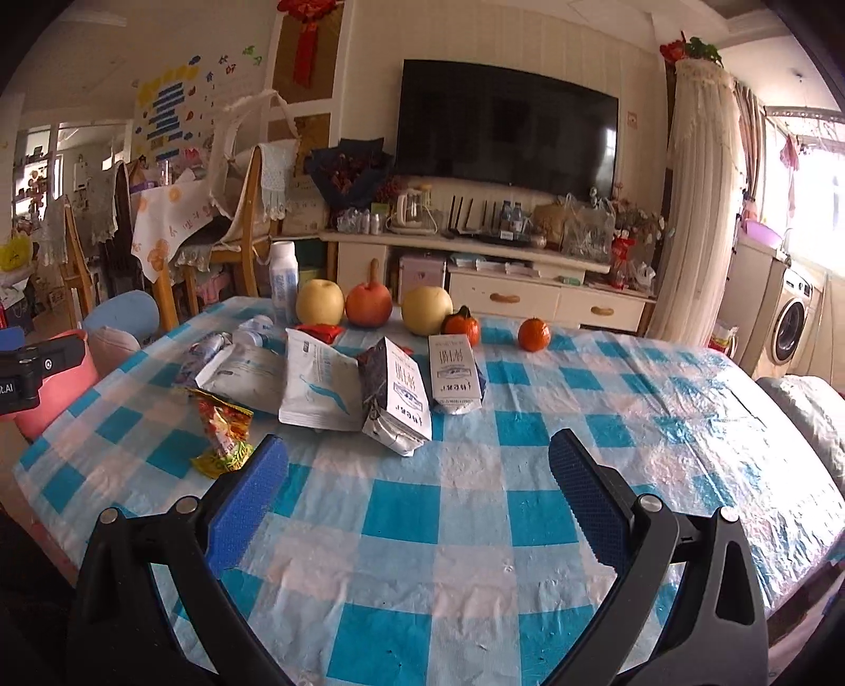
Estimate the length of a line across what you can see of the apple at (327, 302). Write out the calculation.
Actual size ≈ 7.6 cm
Edge pixels: (296, 302), (344, 302)
Apparent size = 344 - 296 = 48 px
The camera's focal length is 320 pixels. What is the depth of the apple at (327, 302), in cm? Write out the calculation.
Distance = focal length × actual size / apparent size = 320 × 7.6 / 48 = 50.7 cm
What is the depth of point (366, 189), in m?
1.479
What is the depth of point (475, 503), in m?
0.236
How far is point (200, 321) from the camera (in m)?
0.496
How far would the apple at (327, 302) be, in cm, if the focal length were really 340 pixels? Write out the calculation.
Distance = focal length × actual size / apparent size = 340 × 7.6 / 48 = 53.8 cm
